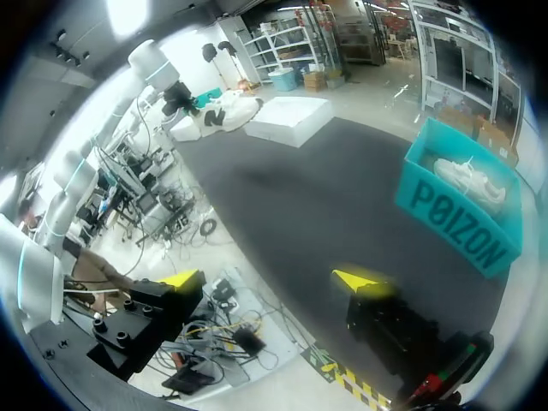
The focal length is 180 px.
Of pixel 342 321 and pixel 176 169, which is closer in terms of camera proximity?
pixel 342 321

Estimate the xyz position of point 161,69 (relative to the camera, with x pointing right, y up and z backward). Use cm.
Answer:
(-31.7, 40.6, -34.9)

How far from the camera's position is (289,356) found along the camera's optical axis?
758 millimetres

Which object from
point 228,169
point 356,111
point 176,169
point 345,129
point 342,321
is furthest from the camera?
point 176,169

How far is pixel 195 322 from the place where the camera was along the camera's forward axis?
935mm

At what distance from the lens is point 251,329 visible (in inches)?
35.96

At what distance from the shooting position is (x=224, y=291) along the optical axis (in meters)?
1.093

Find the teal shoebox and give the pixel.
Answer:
(462,215)

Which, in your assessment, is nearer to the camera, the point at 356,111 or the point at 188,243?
the point at 188,243

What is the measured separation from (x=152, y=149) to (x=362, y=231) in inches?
179.47

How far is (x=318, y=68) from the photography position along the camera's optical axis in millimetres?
2600

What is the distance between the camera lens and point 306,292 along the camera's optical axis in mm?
380

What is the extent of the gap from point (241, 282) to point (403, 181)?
110.4cm

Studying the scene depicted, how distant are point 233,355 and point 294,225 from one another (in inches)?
37.21

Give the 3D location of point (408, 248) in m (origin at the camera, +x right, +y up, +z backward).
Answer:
(0.341, -0.103, -0.336)

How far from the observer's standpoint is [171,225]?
191.9cm

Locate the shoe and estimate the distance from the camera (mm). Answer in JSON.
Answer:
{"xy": [227, 112], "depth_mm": 491}

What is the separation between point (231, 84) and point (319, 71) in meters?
2.496

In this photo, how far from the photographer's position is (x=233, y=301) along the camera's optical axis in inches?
41.70
